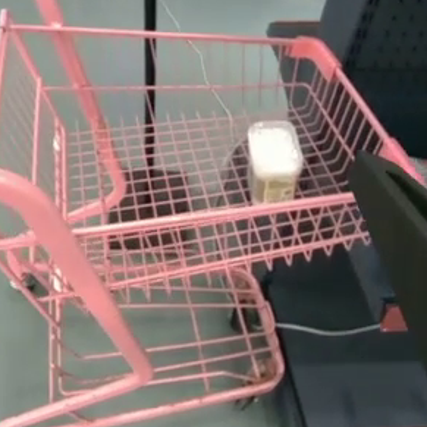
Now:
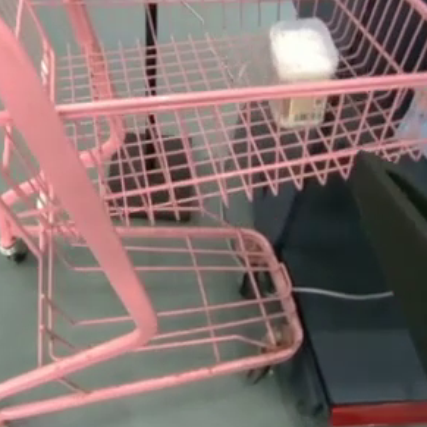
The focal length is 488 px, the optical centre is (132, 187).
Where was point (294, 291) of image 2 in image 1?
[277, 327]
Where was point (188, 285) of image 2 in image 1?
[183, 318]
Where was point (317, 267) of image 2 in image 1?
[299, 304]
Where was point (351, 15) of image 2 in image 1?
[320, 105]
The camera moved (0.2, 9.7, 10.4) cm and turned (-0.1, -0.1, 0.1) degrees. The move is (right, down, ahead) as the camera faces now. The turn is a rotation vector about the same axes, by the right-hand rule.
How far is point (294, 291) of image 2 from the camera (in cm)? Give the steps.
Same point in image 1: (277, 327)
Lens distortion: small
Corrected for the turn = (277, 327) rotated by (0.1, 0.1, -0.1) degrees = (278, 326)
Disparity in y = 326 - 291 = 35 px
Pixels from centre = 326 - 187 = 139 px
Depth = (focal length * move down - pixels from centre * move ahead) / disparity = (488 * 9.7 - 139 * 10.4) / 35 = (4733.6 - 1445.6) / 35 = 3288 / 35 = 93.9 cm
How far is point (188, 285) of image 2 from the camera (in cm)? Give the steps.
Same point in image 1: (183, 318)
Lens distortion: small
Corrected for the turn = (183, 318) rotated by (0.1, 0.1, -0.1) degrees = (184, 317)
Disparity in y = 317 - 285 = 32 px
Pixels from centre = 317 - 187 = 130 px
Depth = (focal length * move down - pixels from centre * move ahead) / disparity = (488 * 9.7 - 130 * 10.4) / 32 = (4733.6 - 1352) / 32 = 3381.6 / 32 = 105.7 cm
